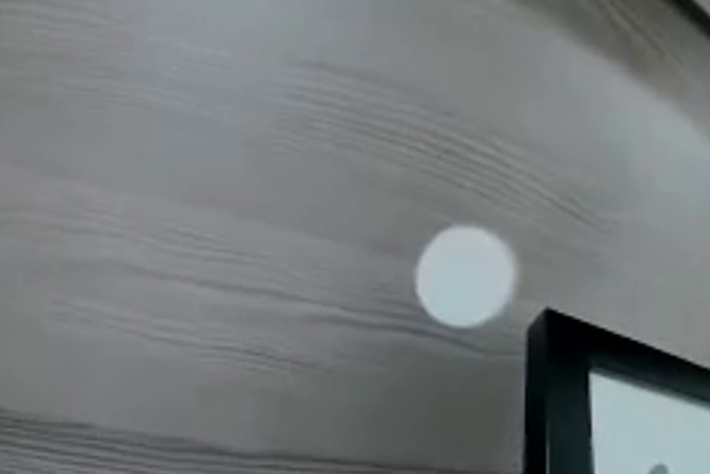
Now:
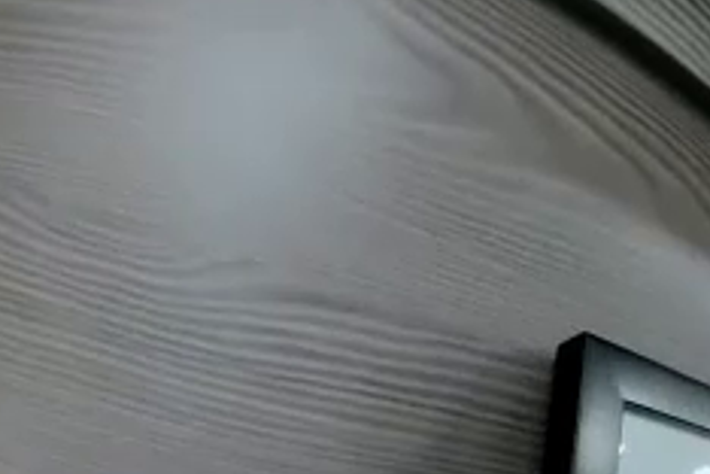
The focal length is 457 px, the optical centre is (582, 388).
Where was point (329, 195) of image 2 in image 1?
[342, 5]
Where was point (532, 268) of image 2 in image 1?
[475, 58]
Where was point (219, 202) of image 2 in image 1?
[270, 8]
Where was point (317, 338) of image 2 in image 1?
[330, 96]
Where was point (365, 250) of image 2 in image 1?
[364, 41]
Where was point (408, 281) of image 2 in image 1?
[391, 62]
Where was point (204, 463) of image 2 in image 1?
[251, 177]
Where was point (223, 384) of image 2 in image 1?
[267, 124]
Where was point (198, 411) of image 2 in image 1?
[250, 142]
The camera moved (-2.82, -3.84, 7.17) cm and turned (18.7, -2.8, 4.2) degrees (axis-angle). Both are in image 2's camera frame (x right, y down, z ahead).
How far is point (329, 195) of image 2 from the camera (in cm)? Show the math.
Match in image 1: (342, 5)
Lens distortion: too large to triangulate
Depth by eye: about 9.7 cm
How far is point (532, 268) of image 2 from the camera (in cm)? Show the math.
Match in image 1: (475, 58)
Lens distortion: too large to triangulate
Depth by eye: about 12.4 cm
